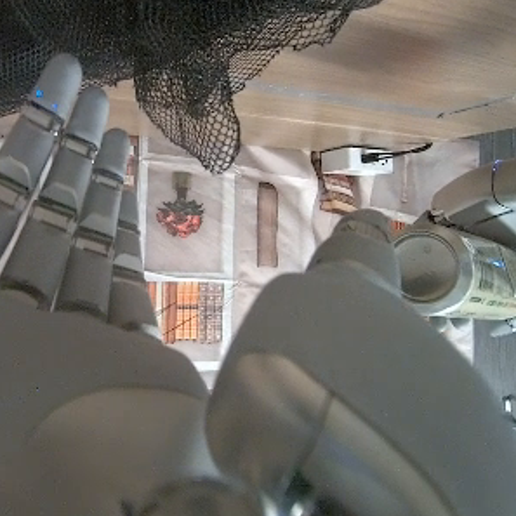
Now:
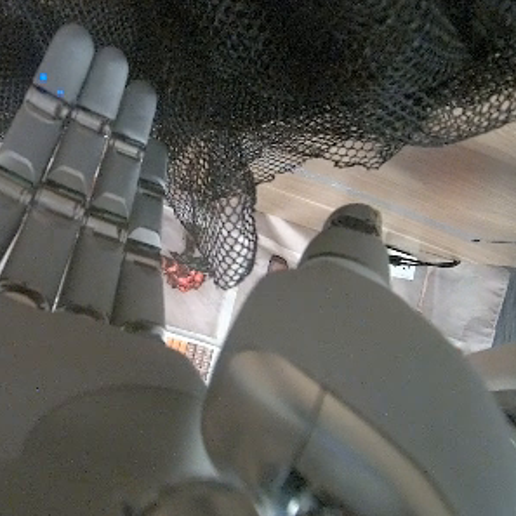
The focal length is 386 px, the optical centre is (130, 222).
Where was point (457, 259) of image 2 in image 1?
[429, 141]
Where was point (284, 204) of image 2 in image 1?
[260, 129]
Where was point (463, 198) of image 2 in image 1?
[418, 74]
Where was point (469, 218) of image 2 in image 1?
[429, 92]
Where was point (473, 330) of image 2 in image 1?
hidden
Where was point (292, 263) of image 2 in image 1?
[279, 185]
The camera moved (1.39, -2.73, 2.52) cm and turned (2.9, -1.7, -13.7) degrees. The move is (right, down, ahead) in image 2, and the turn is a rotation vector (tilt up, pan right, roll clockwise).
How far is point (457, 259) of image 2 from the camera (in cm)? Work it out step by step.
In image 1: (429, 141)
Lens distortion: small, but non-square pixels can throw off triangulation
Estimated depth ≈ 74.4 cm
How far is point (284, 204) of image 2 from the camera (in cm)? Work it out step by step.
In image 1: (260, 129)
Lens distortion: small, but non-square pixels can throw off triangulation
Estimated depth ≈ 62.9 cm
